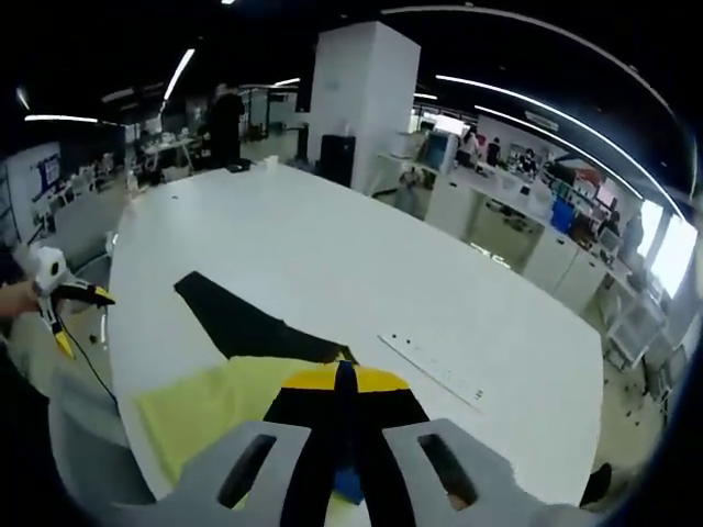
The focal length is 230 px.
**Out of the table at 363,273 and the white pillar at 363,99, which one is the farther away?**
The white pillar.

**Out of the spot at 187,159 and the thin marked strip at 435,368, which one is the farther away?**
The spot at 187,159.

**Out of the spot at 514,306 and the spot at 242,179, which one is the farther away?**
The spot at 242,179.

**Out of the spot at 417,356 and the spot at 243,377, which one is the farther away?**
The spot at 417,356.

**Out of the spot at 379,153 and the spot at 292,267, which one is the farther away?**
The spot at 379,153.

